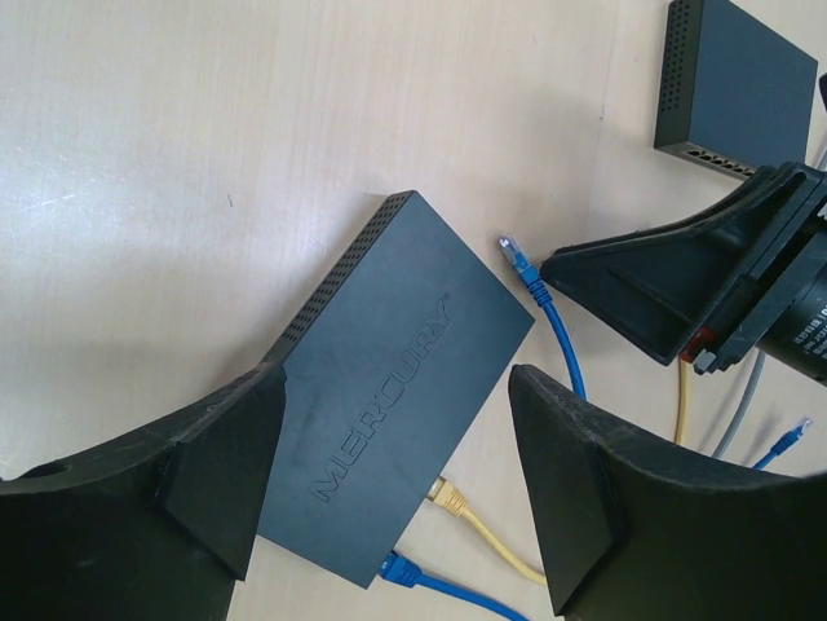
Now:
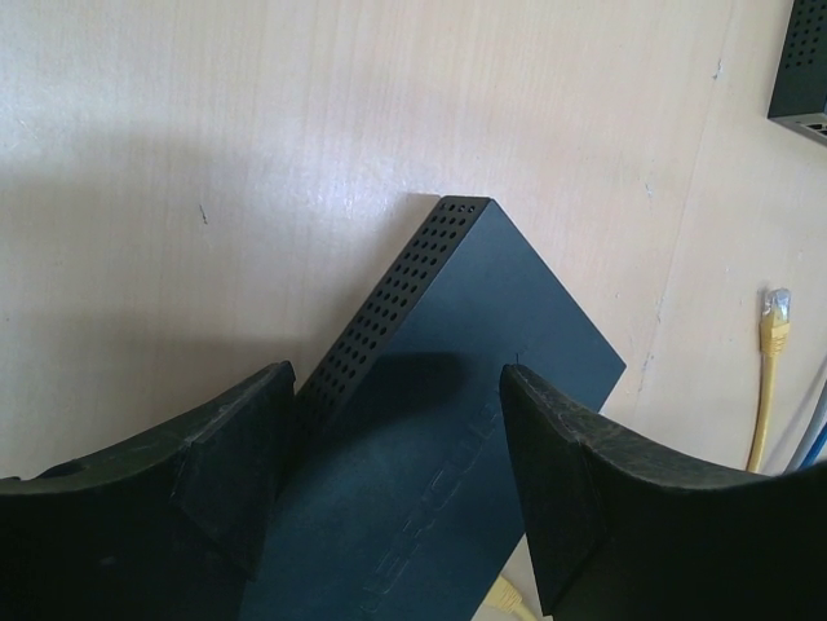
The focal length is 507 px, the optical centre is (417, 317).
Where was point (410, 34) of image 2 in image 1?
[361, 92]
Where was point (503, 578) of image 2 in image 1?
[449, 484]
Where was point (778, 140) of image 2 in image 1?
[668, 165]
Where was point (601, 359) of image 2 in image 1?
[511, 313]
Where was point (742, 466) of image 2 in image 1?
[677, 439]
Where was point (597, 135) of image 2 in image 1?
[505, 157]
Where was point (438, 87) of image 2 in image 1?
[382, 124]
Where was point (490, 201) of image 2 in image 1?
[413, 192]
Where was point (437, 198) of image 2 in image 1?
[384, 197]
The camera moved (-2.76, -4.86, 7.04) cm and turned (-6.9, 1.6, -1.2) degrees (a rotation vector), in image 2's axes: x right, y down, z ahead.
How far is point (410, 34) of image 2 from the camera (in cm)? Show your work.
Match in image 1: (361, 92)
Lens distortion: small
Corrected for the turn = (361, 92) rotated by (6.9, -1.6, 1.2) degrees = (348, 12)
Shift in x = 348 − 410 = -62 px
Pixels from centre = 348 − 417 = -69 px
Depth = (focal length × move right − pixels from centre × move ahead) ÷ shift = (507 × (-2.76) − (-69) × 7.04) ÷ (-62) = (-1399.32 − (-485.76)) ÷ (-62) = -913.56 ÷ (-62) = 14.7 cm
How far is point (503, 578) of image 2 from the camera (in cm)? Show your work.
Match in image 1: (449, 484)
Lens distortion: small
Corrected for the turn = (449, 484) rotated by (6.9, -1.6, 1.2) degrees = (431, 419)
Shift in y = 419 − 578 = -159 px
Pixels from centre = 419 − 317 = 102 px
Depth = (focal length × move down − pixels from centre × move ahead) ÷ shift = (507 × (-4.86) − 102 × 7.04) ÷ (-159) = (-2464.02 − 718.08) ÷ (-159) = -3182.1 ÷ (-159) = 20.0 cm
